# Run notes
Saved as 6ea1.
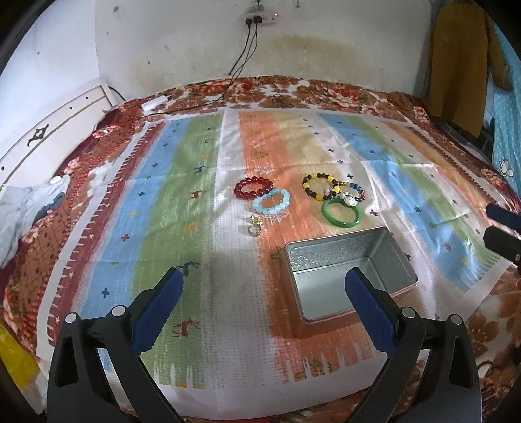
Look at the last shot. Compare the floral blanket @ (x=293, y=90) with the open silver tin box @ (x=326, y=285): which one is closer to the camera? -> open silver tin box
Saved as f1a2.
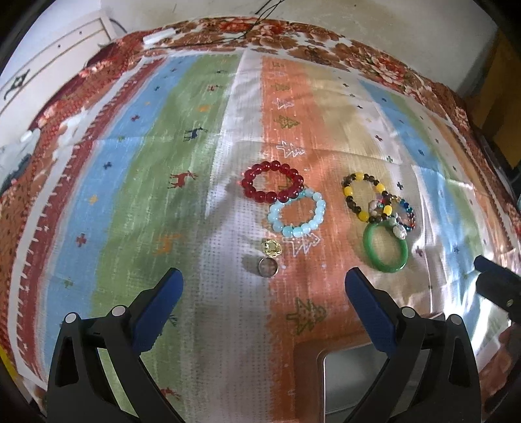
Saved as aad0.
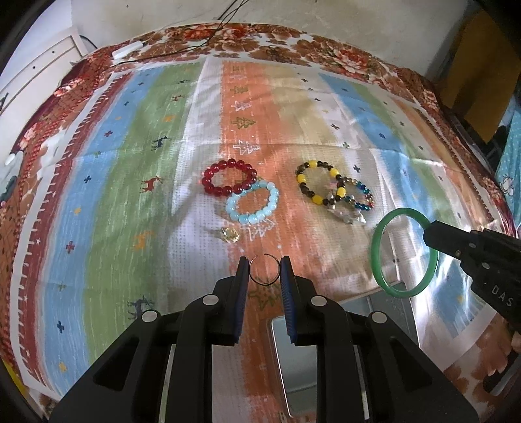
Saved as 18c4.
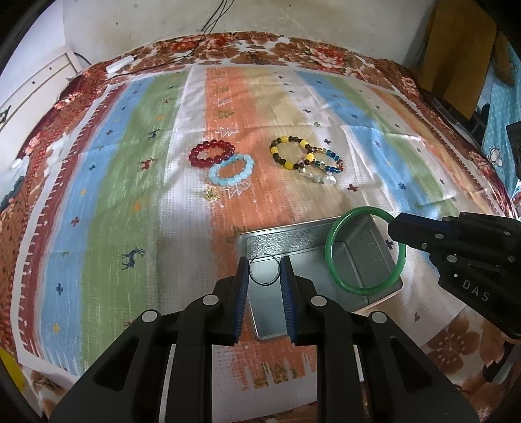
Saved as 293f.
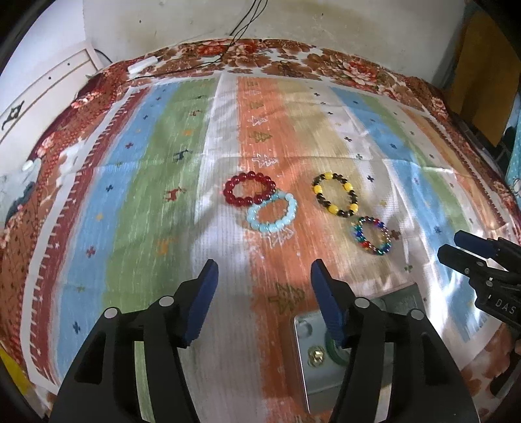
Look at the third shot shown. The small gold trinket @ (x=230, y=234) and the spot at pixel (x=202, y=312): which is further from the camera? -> small gold trinket @ (x=230, y=234)
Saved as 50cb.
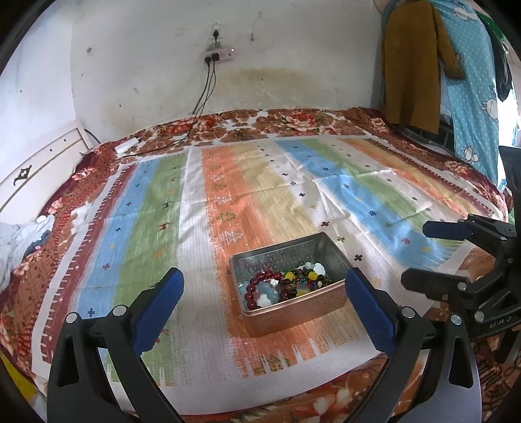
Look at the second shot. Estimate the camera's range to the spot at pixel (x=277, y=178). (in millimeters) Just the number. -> 250
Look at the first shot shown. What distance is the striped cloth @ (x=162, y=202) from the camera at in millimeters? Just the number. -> 355
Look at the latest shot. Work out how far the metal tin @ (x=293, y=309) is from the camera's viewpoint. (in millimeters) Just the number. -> 201
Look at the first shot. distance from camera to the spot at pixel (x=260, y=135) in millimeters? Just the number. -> 561
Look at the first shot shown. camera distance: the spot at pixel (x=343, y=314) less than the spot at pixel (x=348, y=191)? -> yep
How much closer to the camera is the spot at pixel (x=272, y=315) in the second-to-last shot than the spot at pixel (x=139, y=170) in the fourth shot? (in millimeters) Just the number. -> 78
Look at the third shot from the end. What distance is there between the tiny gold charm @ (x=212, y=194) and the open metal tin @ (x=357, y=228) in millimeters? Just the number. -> 190
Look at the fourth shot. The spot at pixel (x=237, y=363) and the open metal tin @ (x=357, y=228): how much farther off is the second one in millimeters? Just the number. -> 46
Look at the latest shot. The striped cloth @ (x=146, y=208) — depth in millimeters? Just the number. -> 456
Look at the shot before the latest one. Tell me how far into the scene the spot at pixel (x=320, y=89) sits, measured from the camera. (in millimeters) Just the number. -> 539
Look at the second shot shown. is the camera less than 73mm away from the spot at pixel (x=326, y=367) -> nope
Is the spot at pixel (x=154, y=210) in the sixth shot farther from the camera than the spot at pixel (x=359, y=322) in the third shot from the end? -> yep
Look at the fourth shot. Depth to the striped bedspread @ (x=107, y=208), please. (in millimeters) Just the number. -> 231
